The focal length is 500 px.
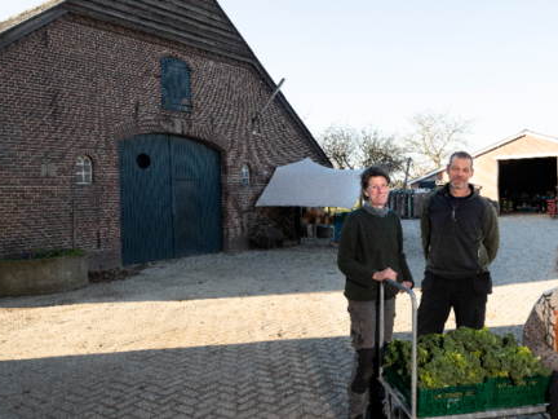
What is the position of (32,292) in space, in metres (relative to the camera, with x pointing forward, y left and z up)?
(9.54, 4.39, -1.50)

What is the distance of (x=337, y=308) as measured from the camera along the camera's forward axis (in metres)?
7.52

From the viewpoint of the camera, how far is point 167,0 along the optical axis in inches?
533

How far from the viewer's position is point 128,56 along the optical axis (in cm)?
1236

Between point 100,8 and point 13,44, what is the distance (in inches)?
91.2

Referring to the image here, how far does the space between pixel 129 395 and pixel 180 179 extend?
31.4 ft

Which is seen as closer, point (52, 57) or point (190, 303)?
point (190, 303)

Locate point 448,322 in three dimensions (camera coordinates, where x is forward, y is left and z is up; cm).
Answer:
(646, -226, -151)

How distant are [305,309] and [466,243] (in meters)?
4.27

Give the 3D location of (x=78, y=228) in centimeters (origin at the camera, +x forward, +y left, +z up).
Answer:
(1127, 427, -40)

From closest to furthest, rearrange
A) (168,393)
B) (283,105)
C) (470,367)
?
(470,367)
(168,393)
(283,105)

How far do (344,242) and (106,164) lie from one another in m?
9.52

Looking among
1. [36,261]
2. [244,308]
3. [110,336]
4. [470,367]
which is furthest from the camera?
[36,261]

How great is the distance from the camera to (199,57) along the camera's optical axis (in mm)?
14046

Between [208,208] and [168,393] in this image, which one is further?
[208,208]

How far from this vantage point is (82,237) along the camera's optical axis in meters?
11.3

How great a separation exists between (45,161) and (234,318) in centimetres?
595

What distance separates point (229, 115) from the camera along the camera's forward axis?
14.7 m

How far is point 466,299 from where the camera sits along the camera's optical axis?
3.61m

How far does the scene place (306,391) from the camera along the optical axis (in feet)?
14.4

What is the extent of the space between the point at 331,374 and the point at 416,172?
3997cm

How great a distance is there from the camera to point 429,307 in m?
3.70

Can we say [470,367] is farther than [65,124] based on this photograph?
No
